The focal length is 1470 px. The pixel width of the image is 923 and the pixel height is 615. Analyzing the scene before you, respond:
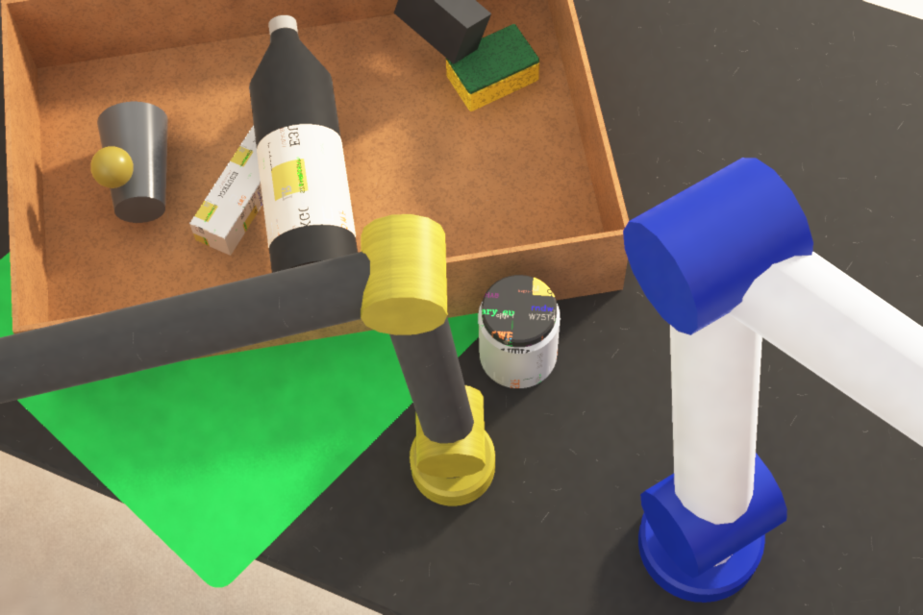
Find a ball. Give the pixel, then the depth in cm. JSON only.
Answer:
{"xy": [112, 167], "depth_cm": 149.6}

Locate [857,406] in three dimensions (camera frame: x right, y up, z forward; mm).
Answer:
(396, -99, 1474)

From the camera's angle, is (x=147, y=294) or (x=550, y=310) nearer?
(x=550, y=310)

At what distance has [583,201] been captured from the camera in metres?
1.583

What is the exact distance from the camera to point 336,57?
1.676 meters

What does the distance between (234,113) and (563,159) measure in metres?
0.371

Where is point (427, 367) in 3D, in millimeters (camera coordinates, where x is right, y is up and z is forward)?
(-27, -48, 1181)

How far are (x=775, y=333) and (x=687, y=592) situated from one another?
17.07 inches

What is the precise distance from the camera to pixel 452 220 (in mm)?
1577

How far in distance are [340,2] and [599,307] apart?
0.465 meters

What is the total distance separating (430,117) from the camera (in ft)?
5.368

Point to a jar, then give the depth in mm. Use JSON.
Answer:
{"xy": [518, 332], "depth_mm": 1398}

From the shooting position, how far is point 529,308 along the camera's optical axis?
4.622ft

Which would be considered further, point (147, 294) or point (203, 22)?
point (203, 22)

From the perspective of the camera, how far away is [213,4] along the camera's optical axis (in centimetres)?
163.2

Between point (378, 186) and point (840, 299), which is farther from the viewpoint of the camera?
point (378, 186)

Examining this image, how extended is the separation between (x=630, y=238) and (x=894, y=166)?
684 mm

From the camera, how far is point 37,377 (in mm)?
1090

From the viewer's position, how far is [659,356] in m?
1.503
